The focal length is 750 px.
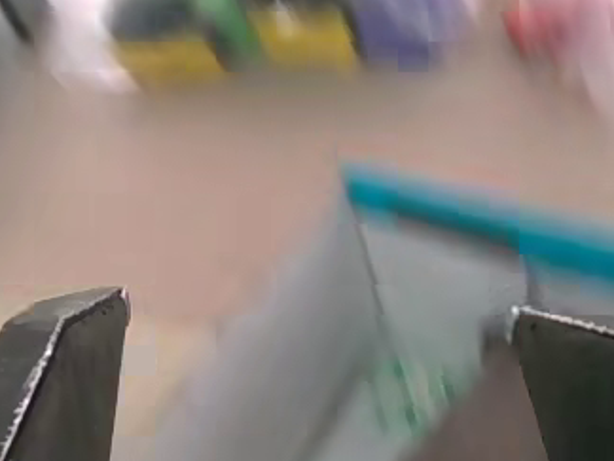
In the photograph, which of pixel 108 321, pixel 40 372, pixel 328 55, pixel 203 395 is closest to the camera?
pixel 40 372

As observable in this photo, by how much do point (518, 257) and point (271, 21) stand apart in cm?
25.0

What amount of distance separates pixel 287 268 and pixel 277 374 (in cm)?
3.5

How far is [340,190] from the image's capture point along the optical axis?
24.1 cm

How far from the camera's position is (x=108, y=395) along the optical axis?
91 millimetres

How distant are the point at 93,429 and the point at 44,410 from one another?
0.65 inches

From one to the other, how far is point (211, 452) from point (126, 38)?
31.1 cm

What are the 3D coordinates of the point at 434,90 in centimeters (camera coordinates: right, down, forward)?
(6.3, -6.9, 37.8)

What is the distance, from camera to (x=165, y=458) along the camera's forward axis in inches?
7.84

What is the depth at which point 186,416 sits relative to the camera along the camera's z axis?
204 mm

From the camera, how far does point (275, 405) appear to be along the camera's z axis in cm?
23.7

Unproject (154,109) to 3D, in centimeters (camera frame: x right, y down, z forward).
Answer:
(-8.8, -6.9, 43.2)

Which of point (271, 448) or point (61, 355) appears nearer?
point (61, 355)

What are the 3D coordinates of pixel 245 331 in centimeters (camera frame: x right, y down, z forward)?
(-1.8, 3.0, 21.9)

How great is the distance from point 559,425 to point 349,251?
0.164 m

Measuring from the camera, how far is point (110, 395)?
9.2cm

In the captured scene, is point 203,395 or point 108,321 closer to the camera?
point 108,321

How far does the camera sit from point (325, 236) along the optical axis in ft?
0.789

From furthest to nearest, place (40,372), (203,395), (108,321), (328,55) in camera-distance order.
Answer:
(328,55), (203,395), (108,321), (40,372)

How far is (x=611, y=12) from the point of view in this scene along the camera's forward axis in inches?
13.48

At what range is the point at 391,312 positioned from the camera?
10.67 inches

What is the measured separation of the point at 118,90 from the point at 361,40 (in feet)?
0.491

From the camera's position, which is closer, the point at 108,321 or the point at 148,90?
the point at 108,321
